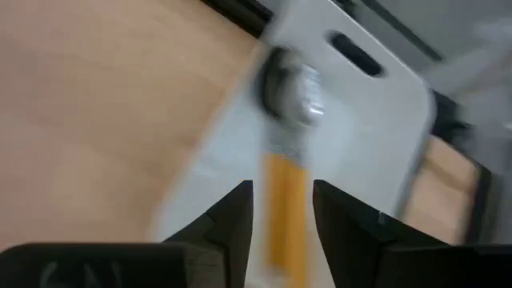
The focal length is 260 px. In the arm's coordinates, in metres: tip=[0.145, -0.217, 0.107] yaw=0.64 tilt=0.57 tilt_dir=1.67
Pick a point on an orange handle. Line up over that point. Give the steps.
Orange handle: at (286, 192)
Spot straight below the gripper: (226, 182)
Offset right in the image ≈ 0.053 m
Offset up in the image ≈ -0.009 m
Image right, in the arm's axes = (cos(yaw), sin(yaw)) = (cos(0.64), sin(0.64)) = (0.802, 0.597)
Image up, in the arm's axes = (-sin(yaw), cos(yaw)) = (-0.597, 0.802)
Move = offset right * image right + offset up * image up = 0.053 * (0.802, 0.597) + (-0.009) * (-0.597, 0.802) = (0.048, 0.024) m
Goal = tip + move = (0.145, -0.217) + (0.048, 0.024) = (0.193, -0.193) m
Length of the move = sqrt(0.048^2 + 0.024^2) = 0.054 m
Lined up already (within 0.02 m)? 0.054 >= 0.02, so no
